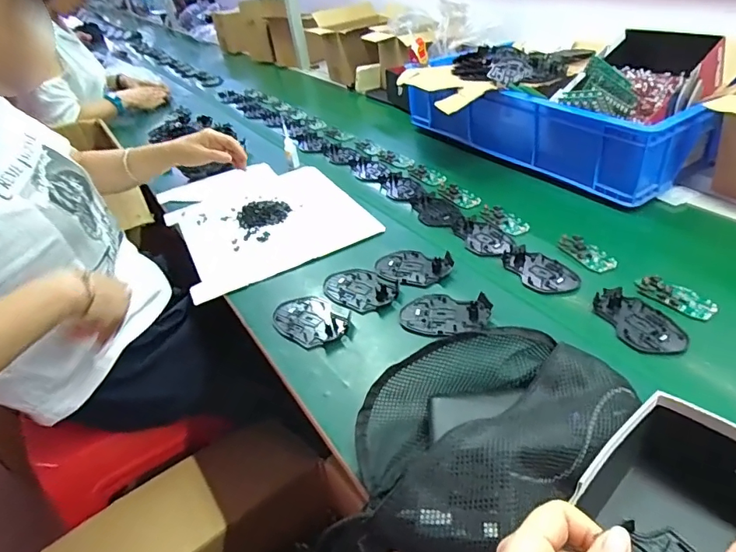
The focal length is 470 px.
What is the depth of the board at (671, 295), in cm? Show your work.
Edge pixels: (638, 279), (713, 316)
Real span ~ 10.9 cm
Apparent span = sqrt((713 - 638)**2 + (316 - 279)**2) = 84 px
Depth = focal length * real span / apparent span = 470 * 10.9 / 84 = 61.0 cm
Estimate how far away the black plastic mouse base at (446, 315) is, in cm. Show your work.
Edge pixels: (399, 316), (492, 313)
Real span ~ 12.1 cm
Apparent span = sqrt((492 - 399)**2 + (316 - 313)**2) = 93 px
Depth = focal length * real span / apparent span = 470 * 12.1 / 93 = 61.2 cm
